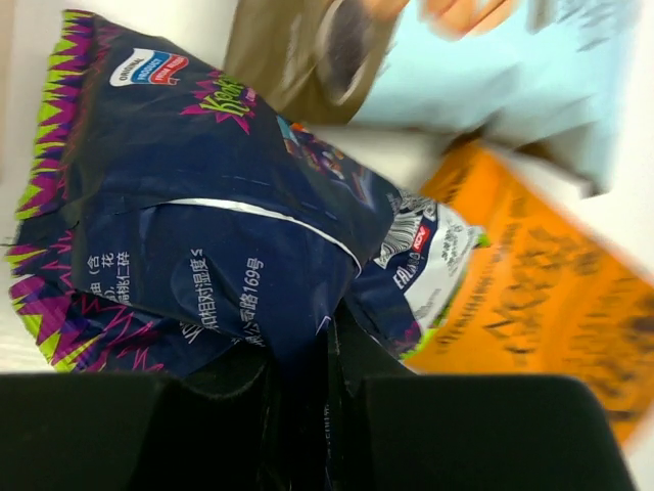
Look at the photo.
Give me the range from the camera to the orange bag at pixel (542,286).
a) 37.2 in
b) 5.7 in
c) 10.6 in
d) 19.8 in

c

The light blue bag at pixel (491,73) or the point at (215,86), farther from camera?
a) the point at (215,86)
b) the light blue bag at pixel (491,73)

b

Between the point at (186,80) and the point at (445,201), which is at greater depth?
a) the point at (445,201)
b) the point at (186,80)

a

